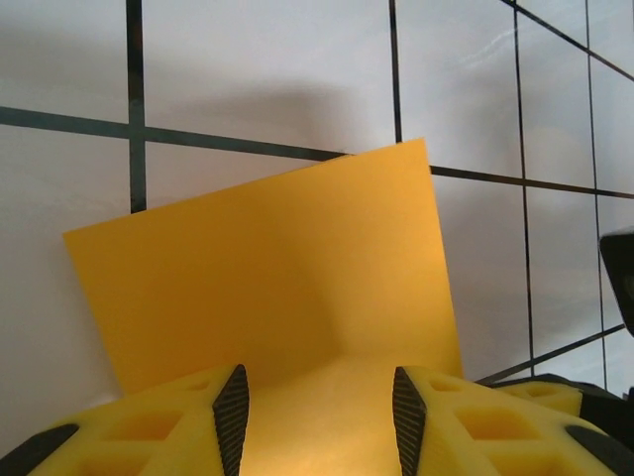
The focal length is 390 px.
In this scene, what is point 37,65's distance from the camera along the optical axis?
0.091 m

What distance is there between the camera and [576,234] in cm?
25.3

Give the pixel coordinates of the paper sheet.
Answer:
(266, 267)

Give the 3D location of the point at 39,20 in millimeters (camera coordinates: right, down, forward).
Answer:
(-65, -52, 92)

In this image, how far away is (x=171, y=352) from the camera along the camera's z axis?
9.7cm

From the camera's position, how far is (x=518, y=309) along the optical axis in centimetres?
20.9

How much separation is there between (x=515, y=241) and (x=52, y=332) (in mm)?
208

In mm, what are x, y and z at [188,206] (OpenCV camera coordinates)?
(-31, -8, 96)

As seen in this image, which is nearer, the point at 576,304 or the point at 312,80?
the point at 312,80

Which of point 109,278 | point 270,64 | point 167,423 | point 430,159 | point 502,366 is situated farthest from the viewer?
point 502,366

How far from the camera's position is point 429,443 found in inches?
2.77

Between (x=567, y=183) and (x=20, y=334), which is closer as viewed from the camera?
(x=20, y=334)

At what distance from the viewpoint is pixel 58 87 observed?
93 mm

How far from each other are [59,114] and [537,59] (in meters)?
0.251

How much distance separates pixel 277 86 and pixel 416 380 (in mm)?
98

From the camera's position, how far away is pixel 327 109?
0.458 ft

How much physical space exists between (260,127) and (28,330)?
8.2 centimetres

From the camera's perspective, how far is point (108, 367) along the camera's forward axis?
9.7cm
